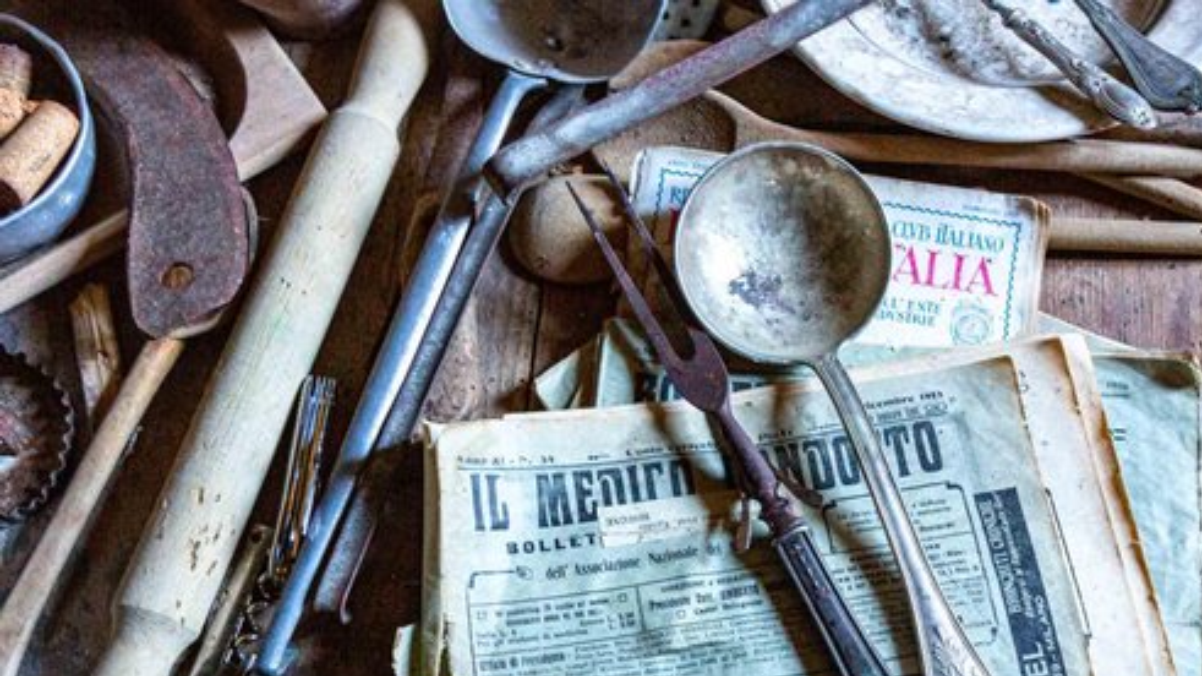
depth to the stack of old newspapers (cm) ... 80.7
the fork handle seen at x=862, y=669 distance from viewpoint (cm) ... 79.6
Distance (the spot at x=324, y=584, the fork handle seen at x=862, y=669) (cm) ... 21.2
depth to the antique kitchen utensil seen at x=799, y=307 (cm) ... 84.9
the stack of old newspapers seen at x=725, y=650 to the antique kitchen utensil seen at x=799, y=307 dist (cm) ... 14.5
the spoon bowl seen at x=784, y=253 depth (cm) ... 85.9
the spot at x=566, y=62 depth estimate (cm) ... 87.6
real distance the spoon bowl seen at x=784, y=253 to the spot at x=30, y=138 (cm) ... 30.3
